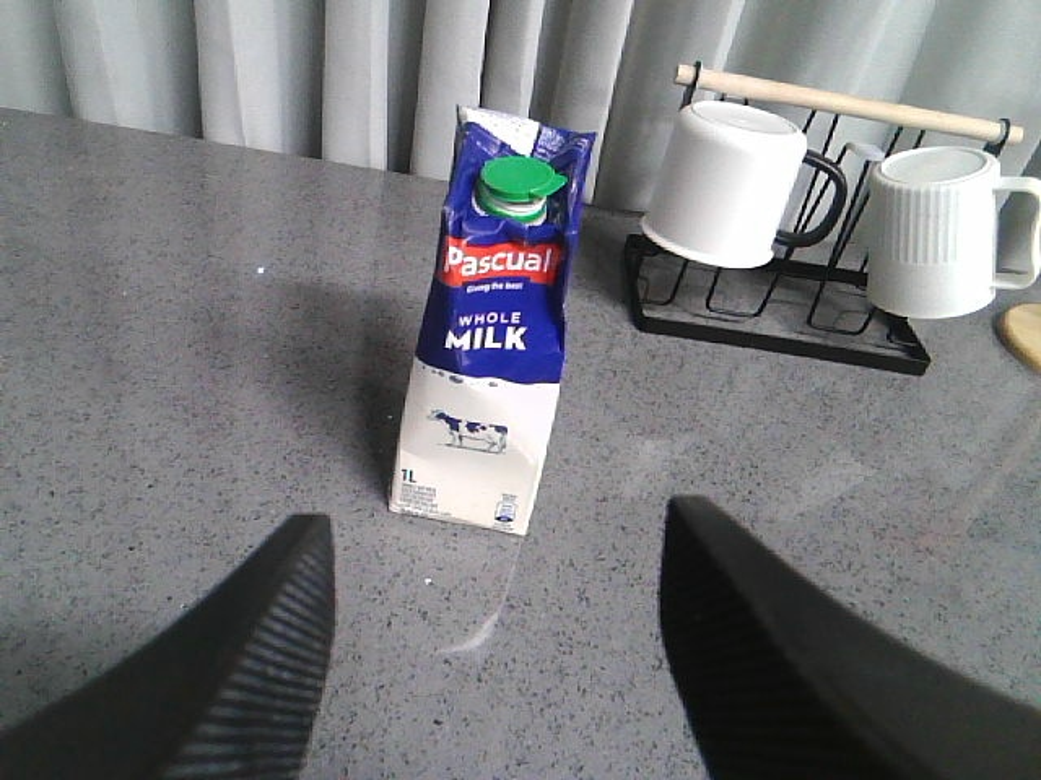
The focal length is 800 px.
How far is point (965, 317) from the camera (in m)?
0.719
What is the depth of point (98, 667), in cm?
33.3
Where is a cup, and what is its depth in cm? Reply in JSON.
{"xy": [931, 223], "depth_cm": 53.4}
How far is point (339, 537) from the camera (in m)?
0.404
